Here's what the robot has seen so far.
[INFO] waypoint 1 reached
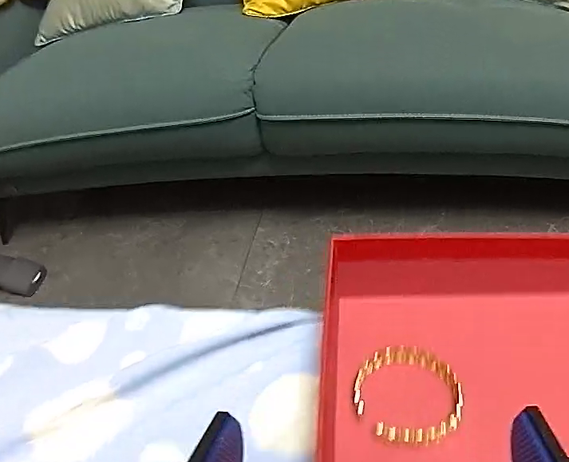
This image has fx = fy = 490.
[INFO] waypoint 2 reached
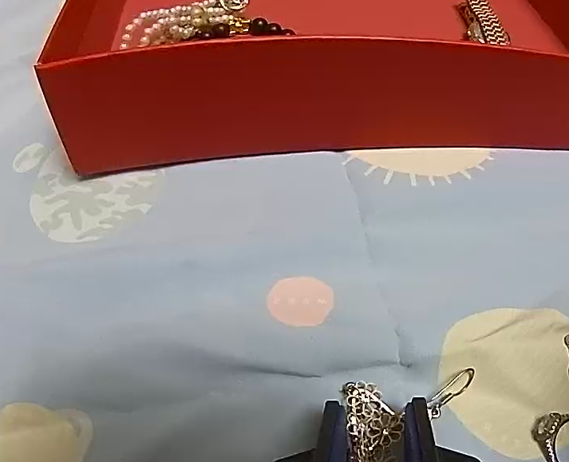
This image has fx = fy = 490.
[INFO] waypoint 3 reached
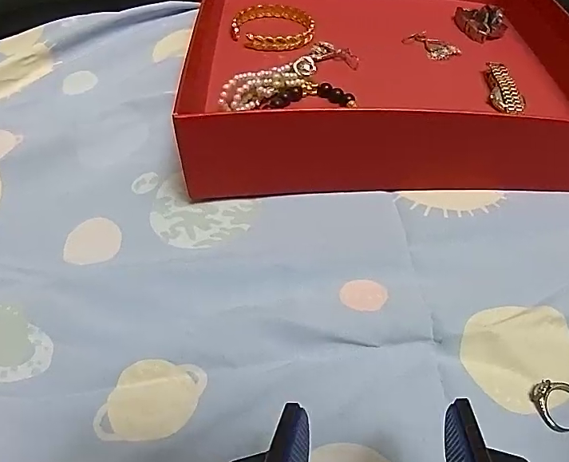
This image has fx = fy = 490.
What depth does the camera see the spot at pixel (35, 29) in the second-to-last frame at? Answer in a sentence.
It's roughly 0.227 m from the lens.
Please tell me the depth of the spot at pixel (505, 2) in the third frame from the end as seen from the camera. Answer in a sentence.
It's roughly 0.862 m from the lens.
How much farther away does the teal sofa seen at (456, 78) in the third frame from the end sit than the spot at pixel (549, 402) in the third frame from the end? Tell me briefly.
0.452 m, approximately.
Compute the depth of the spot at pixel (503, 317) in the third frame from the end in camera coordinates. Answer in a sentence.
The camera is 0.272 m from the spot at pixel (503, 317) in the third frame from the end.
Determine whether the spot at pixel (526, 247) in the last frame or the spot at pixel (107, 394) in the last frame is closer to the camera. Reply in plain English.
Looks like the spot at pixel (107, 394) in the last frame.
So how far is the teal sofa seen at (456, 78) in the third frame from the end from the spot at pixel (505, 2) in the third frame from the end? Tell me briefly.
Somewhere around 0.361 m.
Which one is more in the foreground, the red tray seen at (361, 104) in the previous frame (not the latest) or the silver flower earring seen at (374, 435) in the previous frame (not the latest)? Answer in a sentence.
Pretty sure it's the silver flower earring.
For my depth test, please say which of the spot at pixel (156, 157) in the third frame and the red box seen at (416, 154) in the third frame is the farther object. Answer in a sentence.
The spot at pixel (156, 157) in the third frame lies farther out.
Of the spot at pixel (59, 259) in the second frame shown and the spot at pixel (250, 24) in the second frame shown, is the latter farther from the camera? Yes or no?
yes
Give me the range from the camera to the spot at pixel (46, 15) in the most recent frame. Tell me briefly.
Roughly 0.843 m.
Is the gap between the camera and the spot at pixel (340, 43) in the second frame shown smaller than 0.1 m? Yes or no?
no
